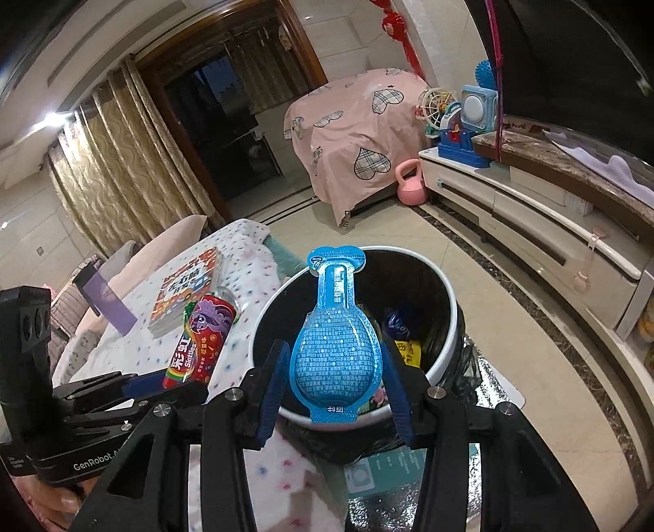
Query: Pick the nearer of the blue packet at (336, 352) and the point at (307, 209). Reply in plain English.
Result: The blue packet at (336, 352) is in front.
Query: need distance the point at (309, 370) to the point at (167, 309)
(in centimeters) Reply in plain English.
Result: ~40 centimeters
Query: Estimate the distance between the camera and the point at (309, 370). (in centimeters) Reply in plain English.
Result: Approximately 10 centimeters.
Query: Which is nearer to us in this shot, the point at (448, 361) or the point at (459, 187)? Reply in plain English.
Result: The point at (448, 361).
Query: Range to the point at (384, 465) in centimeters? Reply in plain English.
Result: Roughly 29 centimeters.
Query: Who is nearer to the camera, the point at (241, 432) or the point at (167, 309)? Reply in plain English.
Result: Looks like the point at (241, 432).
